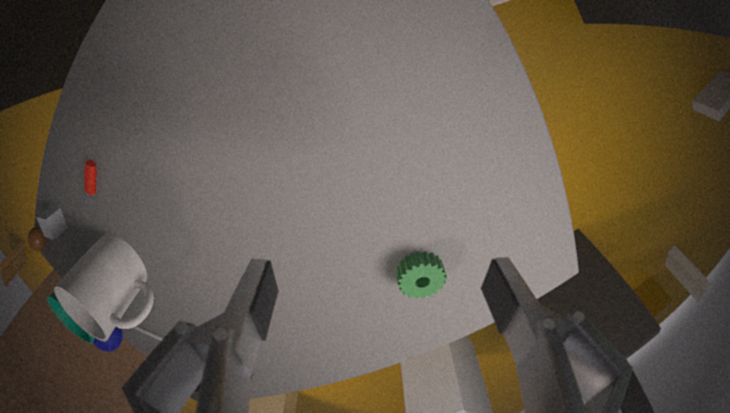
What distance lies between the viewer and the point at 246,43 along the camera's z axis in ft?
0.511

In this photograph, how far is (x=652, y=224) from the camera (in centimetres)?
120.9

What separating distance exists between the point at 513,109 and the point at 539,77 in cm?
96.4

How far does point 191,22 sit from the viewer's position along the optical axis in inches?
5.64

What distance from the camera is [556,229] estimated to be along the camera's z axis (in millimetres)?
234

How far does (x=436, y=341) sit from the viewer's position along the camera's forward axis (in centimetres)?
31.5

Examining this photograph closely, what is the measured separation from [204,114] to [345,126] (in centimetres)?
10.8

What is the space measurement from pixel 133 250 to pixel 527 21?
4.035 ft

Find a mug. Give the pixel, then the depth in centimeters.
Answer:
[105, 287], 19.0 centimeters

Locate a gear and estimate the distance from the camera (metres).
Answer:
(417, 269), 0.229 metres

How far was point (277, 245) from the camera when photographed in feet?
0.779

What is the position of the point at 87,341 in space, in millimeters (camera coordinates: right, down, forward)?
(-393, 191, 222)

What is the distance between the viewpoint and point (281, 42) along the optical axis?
15.7 centimetres

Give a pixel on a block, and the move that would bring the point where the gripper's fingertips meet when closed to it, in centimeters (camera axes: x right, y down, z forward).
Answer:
(52, 222), offset (-41.8, -0.8, 8.9)

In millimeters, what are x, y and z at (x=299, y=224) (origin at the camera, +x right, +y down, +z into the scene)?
(-54, 15, 227)

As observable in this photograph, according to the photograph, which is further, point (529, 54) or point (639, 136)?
point (639, 136)

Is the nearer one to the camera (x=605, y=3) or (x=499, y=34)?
(x=499, y=34)

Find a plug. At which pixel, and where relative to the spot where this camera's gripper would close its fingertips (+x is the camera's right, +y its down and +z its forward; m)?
(90, 181), offset (-0.289, -0.055, 0.077)

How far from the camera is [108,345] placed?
27.9 centimetres

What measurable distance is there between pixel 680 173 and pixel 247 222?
2.398 metres
